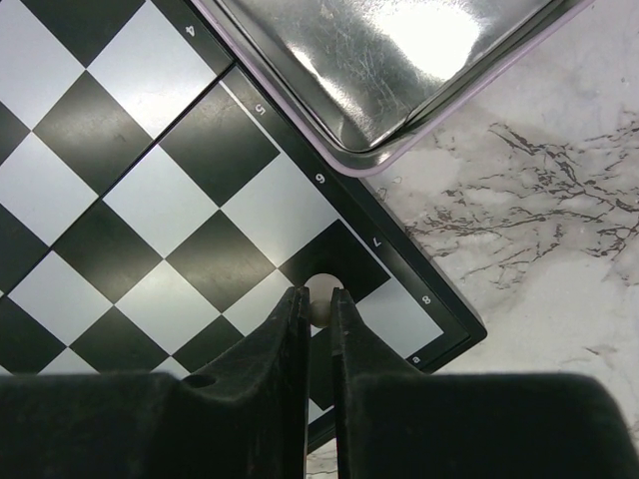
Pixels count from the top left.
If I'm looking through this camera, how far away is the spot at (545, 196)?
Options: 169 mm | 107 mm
169 mm
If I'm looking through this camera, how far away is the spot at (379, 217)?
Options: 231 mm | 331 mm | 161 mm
161 mm
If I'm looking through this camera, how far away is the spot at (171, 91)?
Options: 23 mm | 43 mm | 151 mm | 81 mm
151 mm
